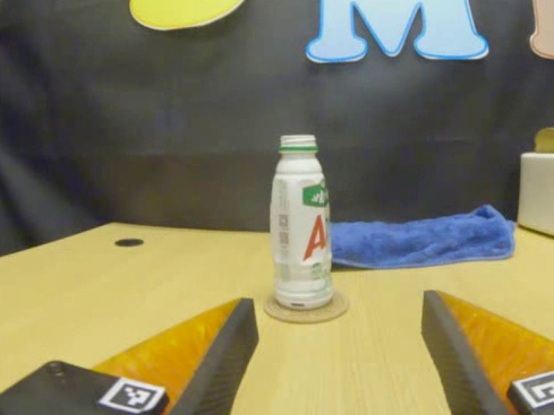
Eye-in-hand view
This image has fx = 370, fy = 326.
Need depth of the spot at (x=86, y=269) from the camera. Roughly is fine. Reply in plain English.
Depth: 51 cm.
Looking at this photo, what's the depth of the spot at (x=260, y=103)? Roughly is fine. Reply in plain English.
I'd say 69 cm.
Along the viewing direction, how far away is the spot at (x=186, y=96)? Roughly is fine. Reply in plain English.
Close to 72 cm.
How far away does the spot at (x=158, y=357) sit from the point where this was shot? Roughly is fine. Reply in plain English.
Roughly 11 cm from the viewpoint.
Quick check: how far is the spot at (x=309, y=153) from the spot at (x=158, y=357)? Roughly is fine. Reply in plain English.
About 29 cm, straight-line.
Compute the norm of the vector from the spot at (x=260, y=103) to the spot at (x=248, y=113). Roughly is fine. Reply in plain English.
3 cm
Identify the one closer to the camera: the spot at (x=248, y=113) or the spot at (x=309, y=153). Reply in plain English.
The spot at (x=309, y=153) is closer.
